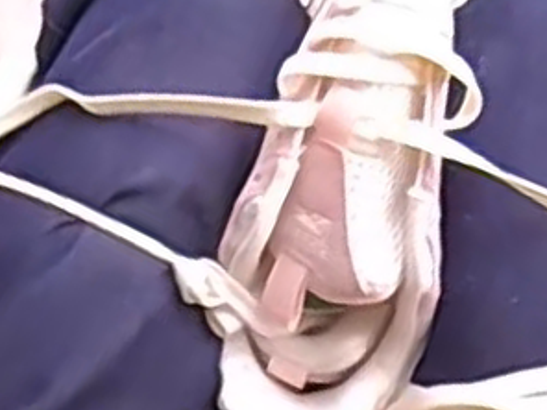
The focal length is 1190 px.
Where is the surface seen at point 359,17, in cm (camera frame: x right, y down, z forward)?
(3.0, -6.6, 41.7)

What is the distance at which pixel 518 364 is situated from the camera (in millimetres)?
426

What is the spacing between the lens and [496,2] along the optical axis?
48.1cm

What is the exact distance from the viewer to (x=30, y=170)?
1.513 ft

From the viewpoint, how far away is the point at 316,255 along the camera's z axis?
42.5 centimetres

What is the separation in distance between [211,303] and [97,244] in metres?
0.05

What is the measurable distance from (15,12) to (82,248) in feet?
0.56

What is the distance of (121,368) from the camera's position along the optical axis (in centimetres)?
43.1

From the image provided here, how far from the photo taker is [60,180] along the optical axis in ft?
1.48

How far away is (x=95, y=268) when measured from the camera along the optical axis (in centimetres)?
43.2

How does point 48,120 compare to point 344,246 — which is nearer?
point 344,246

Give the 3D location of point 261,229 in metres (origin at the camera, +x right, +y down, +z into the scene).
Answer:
(-0.004, 0.009, 0.426)

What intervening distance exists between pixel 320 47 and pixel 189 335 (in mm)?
117

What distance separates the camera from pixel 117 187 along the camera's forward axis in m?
0.44

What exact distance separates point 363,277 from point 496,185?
0.208 feet

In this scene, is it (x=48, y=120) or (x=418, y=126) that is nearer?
(x=418, y=126)

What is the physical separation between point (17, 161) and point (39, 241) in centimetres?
4.4

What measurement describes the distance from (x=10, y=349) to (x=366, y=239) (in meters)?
0.13

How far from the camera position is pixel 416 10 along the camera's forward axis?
421 millimetres

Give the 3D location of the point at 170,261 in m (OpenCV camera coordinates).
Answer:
(-0.037, 0.020, 0.439)
